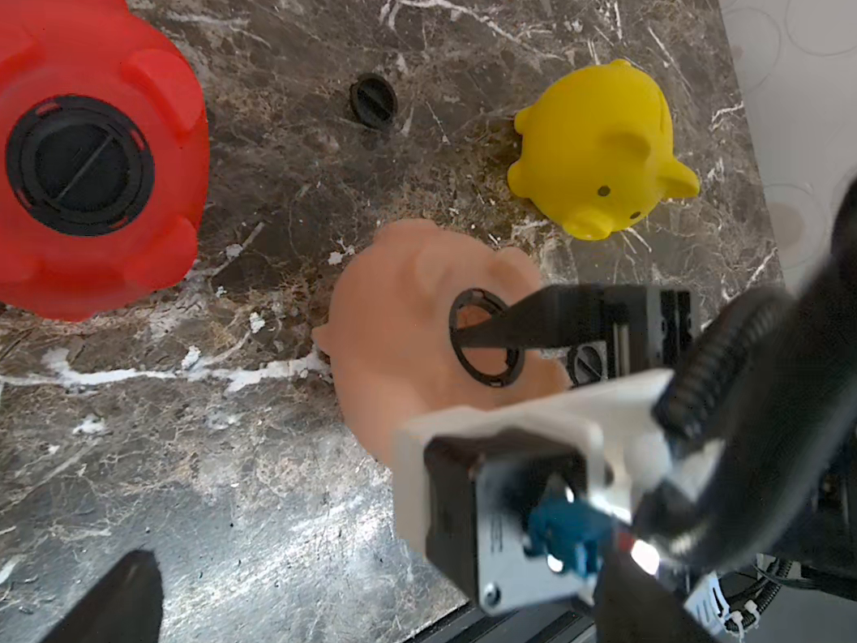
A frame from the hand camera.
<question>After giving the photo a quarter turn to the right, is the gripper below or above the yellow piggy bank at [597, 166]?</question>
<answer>Above</answer>
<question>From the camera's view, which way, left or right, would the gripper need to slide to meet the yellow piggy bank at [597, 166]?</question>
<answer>Right</answer>
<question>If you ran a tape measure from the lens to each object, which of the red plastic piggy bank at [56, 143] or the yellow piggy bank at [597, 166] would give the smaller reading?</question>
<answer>The red plastic piggy bank</answer>
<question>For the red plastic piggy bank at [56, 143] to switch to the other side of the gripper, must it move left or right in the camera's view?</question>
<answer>Right</answer>
